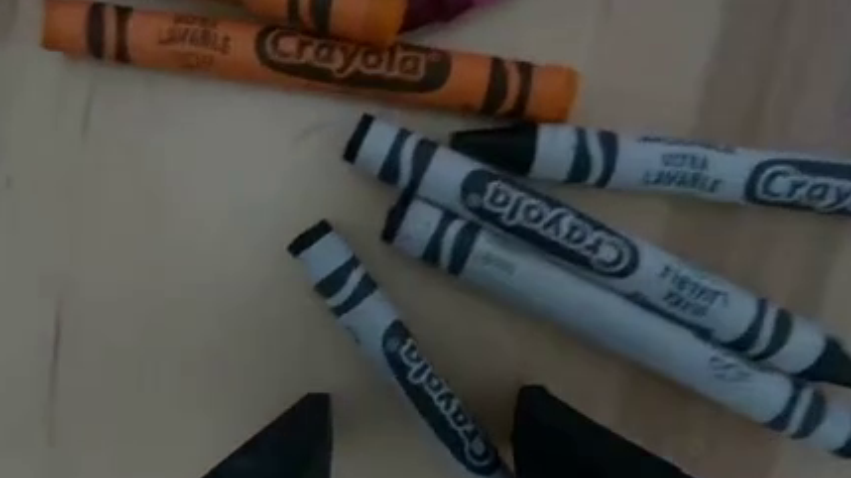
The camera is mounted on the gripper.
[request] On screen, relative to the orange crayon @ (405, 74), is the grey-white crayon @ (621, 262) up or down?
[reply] Down
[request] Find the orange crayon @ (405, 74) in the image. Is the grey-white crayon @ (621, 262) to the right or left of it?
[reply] Right
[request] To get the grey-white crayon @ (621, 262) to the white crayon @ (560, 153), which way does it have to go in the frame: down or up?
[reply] Up
